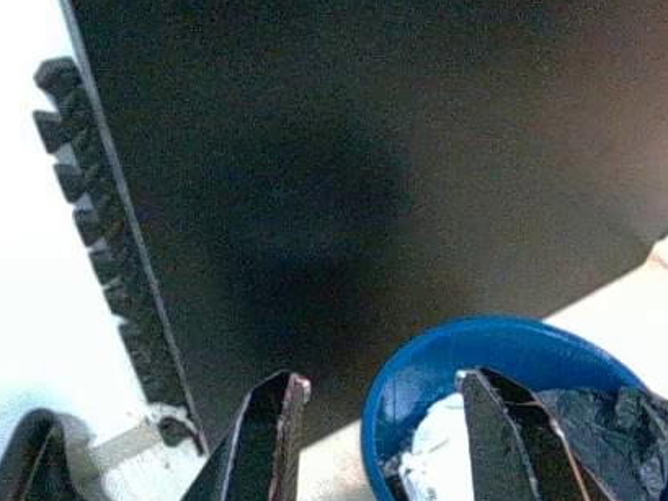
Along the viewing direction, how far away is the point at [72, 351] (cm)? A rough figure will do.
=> 70 centimetres
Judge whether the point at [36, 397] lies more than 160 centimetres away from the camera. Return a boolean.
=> False
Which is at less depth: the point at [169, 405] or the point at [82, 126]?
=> The point at [82, 126]
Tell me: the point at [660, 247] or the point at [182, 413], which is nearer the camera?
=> The point at [182, 413]
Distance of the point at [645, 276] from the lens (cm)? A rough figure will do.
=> 113 centimetres
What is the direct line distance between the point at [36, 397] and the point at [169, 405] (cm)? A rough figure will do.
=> 15 centimetres
